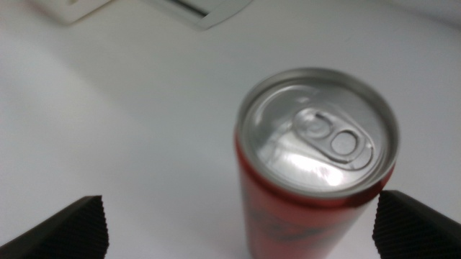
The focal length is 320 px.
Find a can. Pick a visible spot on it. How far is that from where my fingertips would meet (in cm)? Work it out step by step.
Where the fingertips would meet: pixel (245, 218), depth ≈ 11.9 cm
Can: pixel (317, 158), depth ≈ 14.7 cm
Ahead = object depth - fingertip depth = 14.7 - 11.9 = 2.8 cm
Right of the fingertips ≈ 3.4 cm
Down from the fingertips ≈ -2.0 cm
Straight-line distance = √(ahead² + right² + down²) = √(2.8² + 3.4² + (-2.0)²) = 4.8 cm
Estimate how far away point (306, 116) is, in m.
0.16
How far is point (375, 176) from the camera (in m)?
0.14
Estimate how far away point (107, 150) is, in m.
0.28
